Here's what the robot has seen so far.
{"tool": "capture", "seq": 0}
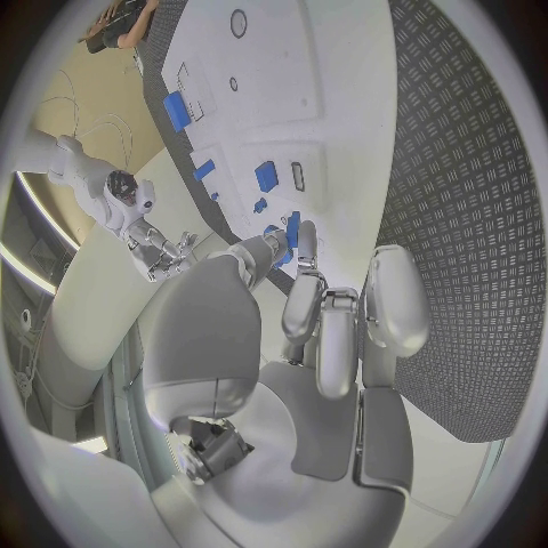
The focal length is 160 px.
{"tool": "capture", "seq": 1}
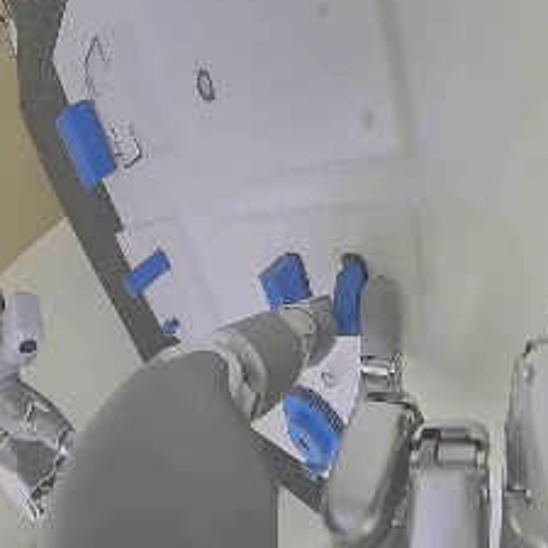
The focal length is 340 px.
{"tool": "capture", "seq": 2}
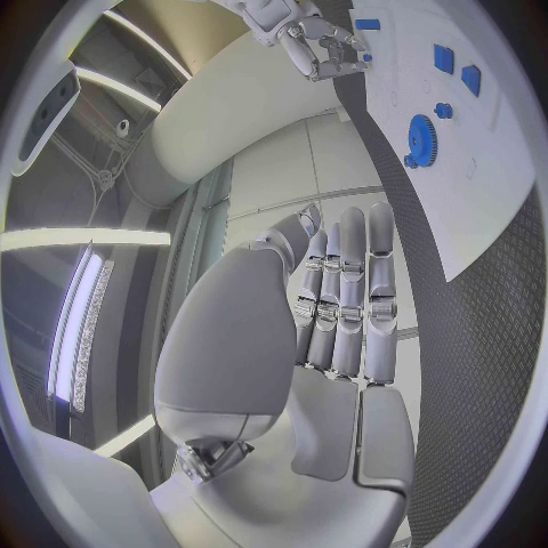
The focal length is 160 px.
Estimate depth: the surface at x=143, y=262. About 57.0 inches.
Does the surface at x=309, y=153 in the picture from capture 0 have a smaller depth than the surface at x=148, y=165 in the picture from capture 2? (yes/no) Yes.
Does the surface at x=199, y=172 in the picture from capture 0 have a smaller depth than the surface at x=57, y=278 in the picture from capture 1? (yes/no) Yes.
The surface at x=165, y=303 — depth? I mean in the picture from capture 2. About 58.8 inches.
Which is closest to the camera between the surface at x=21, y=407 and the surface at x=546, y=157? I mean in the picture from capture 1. The surface at x=546, y=157.
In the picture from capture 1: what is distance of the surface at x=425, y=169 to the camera About 4.0 inches.
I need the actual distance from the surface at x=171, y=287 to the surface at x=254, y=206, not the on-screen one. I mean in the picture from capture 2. About 47.2 inches.
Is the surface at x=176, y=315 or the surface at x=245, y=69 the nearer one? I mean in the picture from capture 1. The surface at x=245, y=69.
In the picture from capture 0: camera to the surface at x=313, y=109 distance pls About 3.3 inches.
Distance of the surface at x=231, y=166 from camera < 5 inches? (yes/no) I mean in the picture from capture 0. No.
